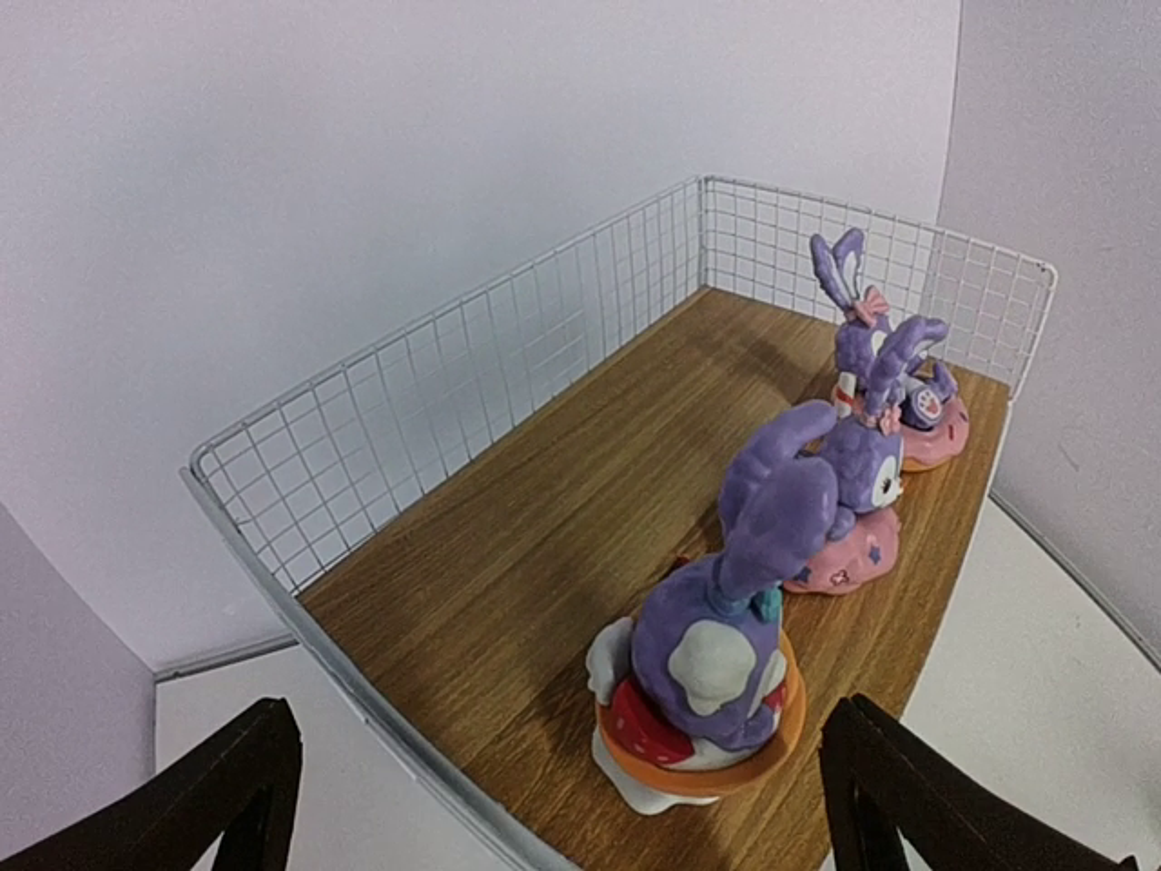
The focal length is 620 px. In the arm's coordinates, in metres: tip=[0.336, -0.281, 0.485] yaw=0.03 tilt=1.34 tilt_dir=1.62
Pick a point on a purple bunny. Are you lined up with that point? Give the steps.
Purple bunny: pixel (708, 657)
Spot straight below the gripper: (577, 837)
Error right in the picture ≈ 0.024 m
Error up in the picture ≈ 0.011 m
Picture right, in the arm's axes = (cos(yaw), sin(yaw)) = (cos(0.03), sin(0.03)) = (1.000, 0.030)
Picture up, in the arm's axes = (-sin(yaw), cos(yaw)) = (-0.030, 1.000)
Move = error right × picture right + error up × picture up = 0.024 × (1.000, 0.030) + 0.011 × (-0.030, 1.000) = (0.024, 0.012) m
Goal = tip + move = (0.336, -0.281) + (0.024, 0.012) = (0.360, -0.269) m
Distance to move = √(0.024² + 0.012²) = 0.027 m
Lined up (within 0.02 m)? 0.027 ≥ 0.02, so no
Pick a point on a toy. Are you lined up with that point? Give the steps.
Toy: pixel (933, 412)
Spot straight below the gripper: (577, 837)
Error right in the picture ≈ 0.140 m
Error up in the picture ≈ 0.128 m
Picture right, in the arm's axes = (cos(yaw), sin(yaw)) = (cos(0.03), sin(0.03)) = (1.000, 0.030)
Picture up, in the arm's axes = (-sin(yaw), cos(yaw)) = (-0.030, 1.000)
Move = error right × picture right + error up × picture up = 0.140 × (1.000, 0.030) + 0.128 × (-0.030, 1.000) = (0.136, 0.132) m
Goal = tip + move = (0.336, -0.281) + (0.136, 0.132) = (0.472, -0.149) m
Distance to move = √(0.136² + 0.132²) = 0.190 m
Lined up (within 0.02 m)? 0.190 ≥ 0.02, so no
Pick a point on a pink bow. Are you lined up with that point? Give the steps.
Pink bow: pixel (864, 309)
Spot straight below the gripper: (577, 837)
Error right in the picture ≈ 0.116 m
Error up in the picture ≈ 0.161 m
Picture right, in the arm's axes = (cos(yaw), sin(yaw)) = (cos(0.03), sin(0.03)) = (1.000, 0.030)
Picture up, in the arm's axes = (-sin(yaw), cos(yaw)) = (-0.030, 1.000)
Move = error right × picture right + error up × picture up = 0.116 × (1.000, 0.030) + 0.161 × (-0.030, 1.000) = (0.111, 0.164) m
Goal = tip + move = (0.336, -0.281) + (0.111, 0.164) = (0.447, -0.117) m
Distance to move = √(0.111² + 0.164²) = 0.198 m
Lined up (within 0.02 m)? 0.198 ≥ 0.02, so no
